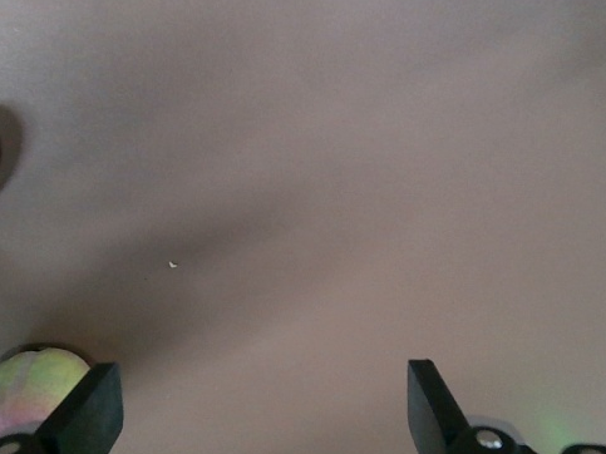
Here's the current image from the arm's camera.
Which side of the gripper, from the camera's view, would a correct description put the yellow-green fruit seen at (24, 389) on, left or right?
left
Which direction, right or left, would a camera pan that heads toward the yellow-green fruit seen at (24, 389)?
left
